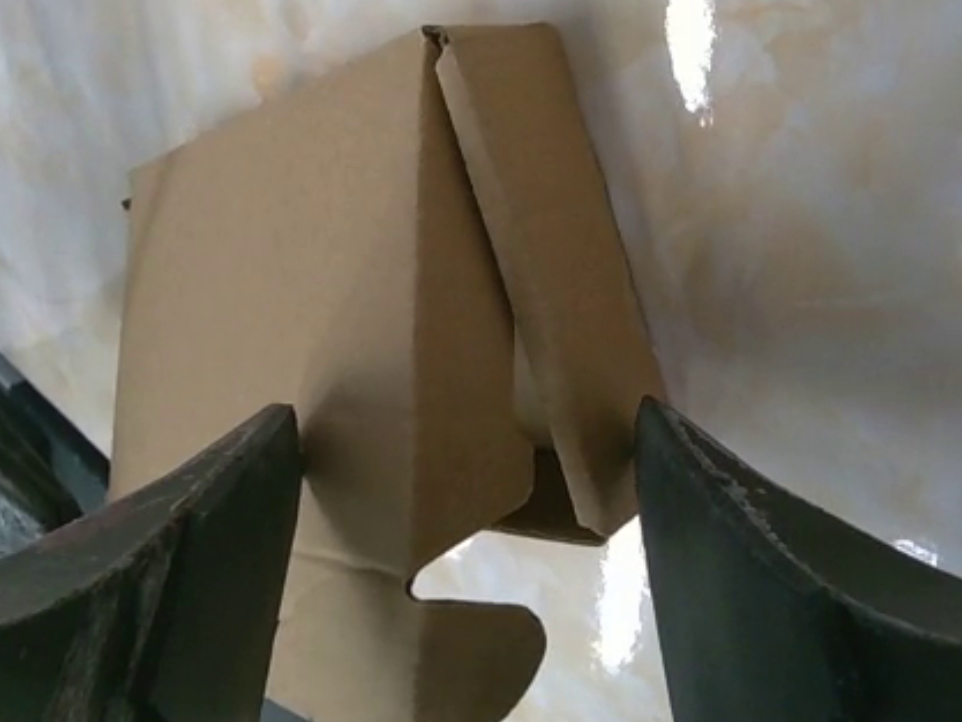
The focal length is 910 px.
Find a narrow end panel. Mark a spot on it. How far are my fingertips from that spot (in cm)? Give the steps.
Where the fingertips would meet: pixel (468, 423), depth ~ 14.9 cm
Narrow end panel: pixel (550, 294), depth ~ 13.8 cm
Ahead = object depth - fingertip depth = 13.8 - 14.9 = -1.1 cm
Right of the fingertips ~ 1.3 cm
Down from the fingertips ~ -2.1 cm
Straight-line distance = sqrt(ahead**2 + right**2 + down**2) = sqrt((-1.1)**2 + 1.3**2 + (-2.1)**2) = 2.7 cm
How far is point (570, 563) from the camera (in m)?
0.199
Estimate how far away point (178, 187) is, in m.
0.208
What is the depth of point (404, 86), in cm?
13.9
